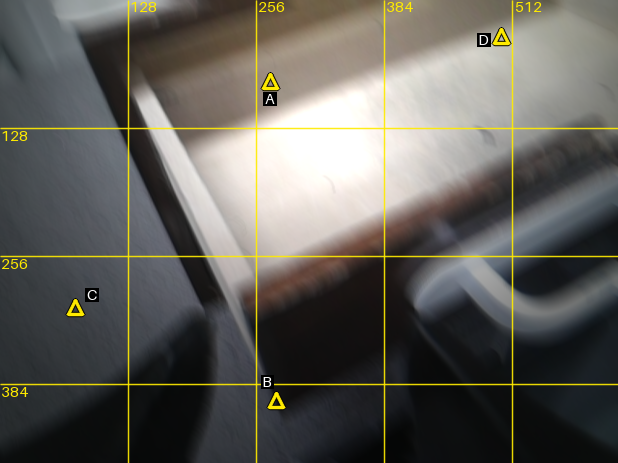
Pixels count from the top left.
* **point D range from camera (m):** 0.362
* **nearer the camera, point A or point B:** point B
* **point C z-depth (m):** 0.366
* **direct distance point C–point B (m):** 0.256
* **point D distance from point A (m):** 0.179
